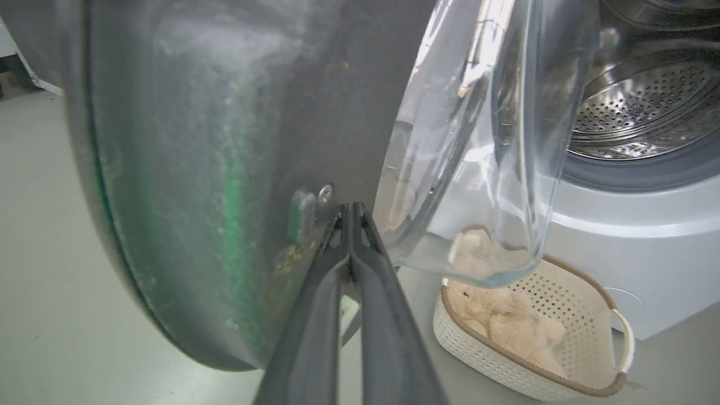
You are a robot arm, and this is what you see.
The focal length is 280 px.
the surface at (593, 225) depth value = 47.3 cm
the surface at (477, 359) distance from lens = 48.1 cm
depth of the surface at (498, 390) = 49.4 cm
